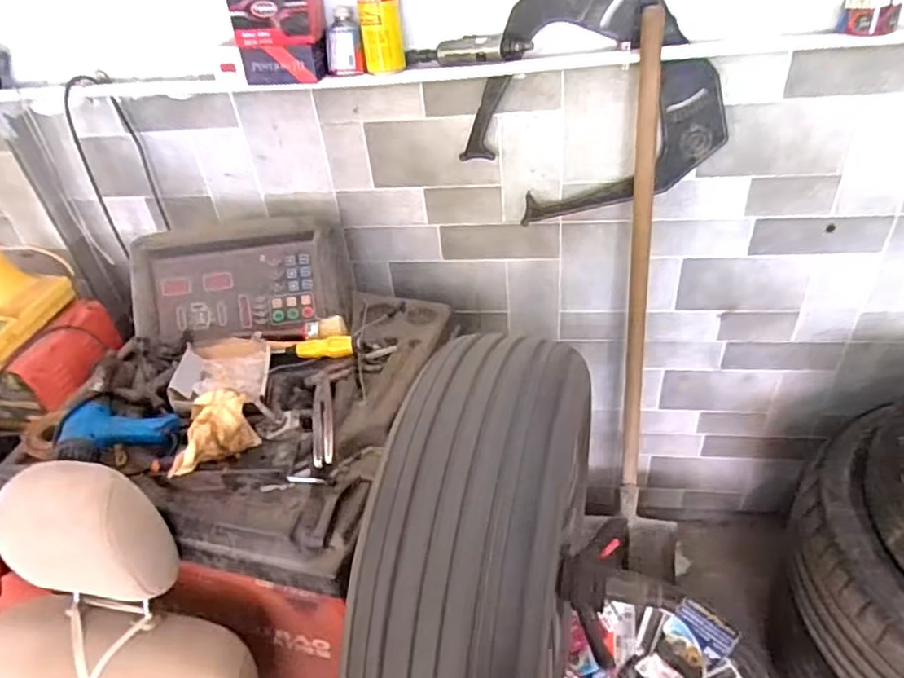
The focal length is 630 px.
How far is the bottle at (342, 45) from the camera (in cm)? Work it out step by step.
Edge pixels: (340, 5), (346, 76)
Real size parallel to the image plane ≈ 12.0 cm
Size in pixels = sqrt((346 - 340)^2 + (76 - 5)^2) = 71 px
Distance from the camera = focal length * real size / size in pixels = 630 * 12.0 / 71 = 106.5 cm
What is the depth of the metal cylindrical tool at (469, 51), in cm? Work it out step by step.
Edge pixels: (405, 56), (533, 44)
Real size parallel to the image plane ≈ 21.2 cm
Size in pixels = sqrt((533 - 405)^2 + (56 - 44)^2) = 129 px
Distance from the camera = focal length * real size / size in pixels = 630 * 21.2 / 129 = 103.5 cm
